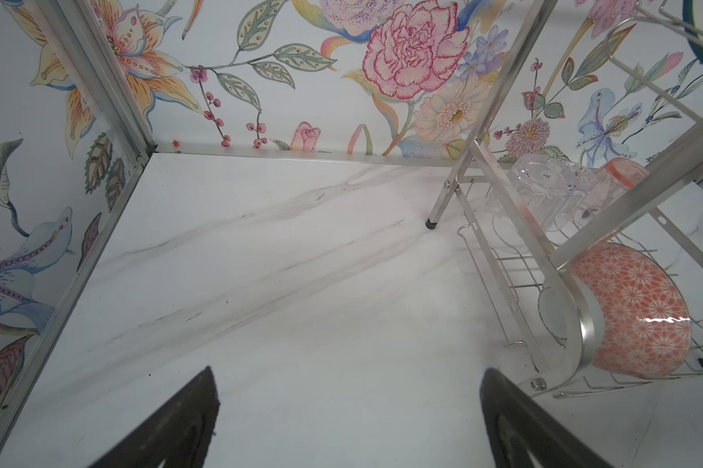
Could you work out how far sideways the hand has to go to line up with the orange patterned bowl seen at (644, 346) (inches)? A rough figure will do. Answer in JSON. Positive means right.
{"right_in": 9}
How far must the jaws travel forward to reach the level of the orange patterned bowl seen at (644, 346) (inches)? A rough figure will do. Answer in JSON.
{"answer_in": 3}
